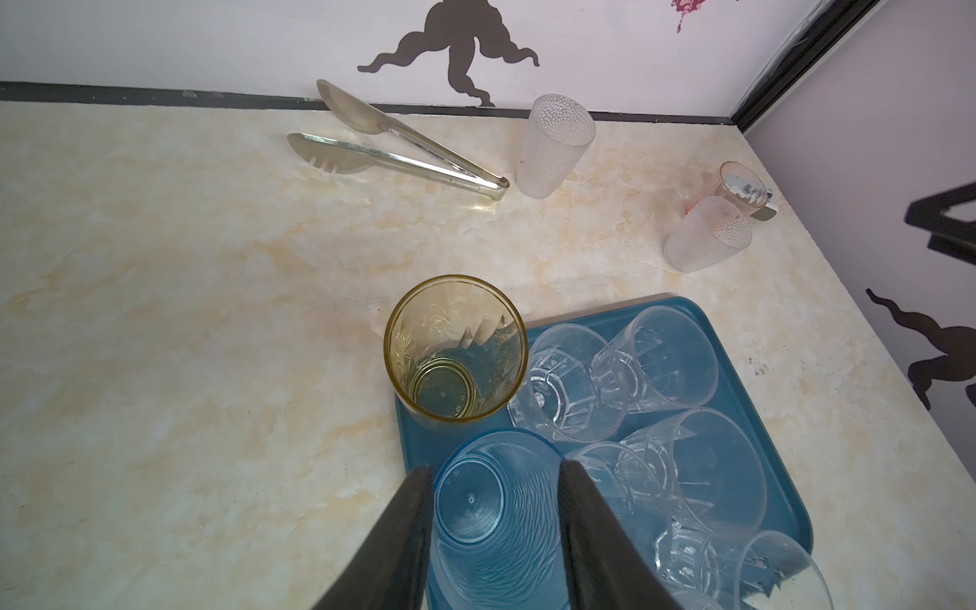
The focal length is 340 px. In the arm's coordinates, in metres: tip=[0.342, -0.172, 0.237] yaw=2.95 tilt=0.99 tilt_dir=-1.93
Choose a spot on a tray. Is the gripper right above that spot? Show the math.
Tray: at (428, 448)
Spot straight below the gripper: (427, 489)
Gap right in the image ≈ -0.002 m
Gap up in the image ≈ 0.029 m
Image right, in the arm's axes = (cos(yaw), sin(yaw)) = (cos(2.95), sin(2.95)) = (-0.982, 0.190)
Image up, in the arm's axes = (-sin(yaw), cos(yaw)) = (-0.190, -0.982)
Move = gap right · image right + gap up · image up = -0.002 · (-0.982, 0.190) + 0.029 · (-0.190, -0.982) = (-0.004, -0.029) m
Goal = tip + move = (0.342, -0.172) + (-0.004, -0.029) = (0.338, -0.201) m
Distance to move = √((-0.004)² + (-0.029)²) = 0.029 m
Lined up (within 0.02 m)? 0.029 ≥ 0.02, so no
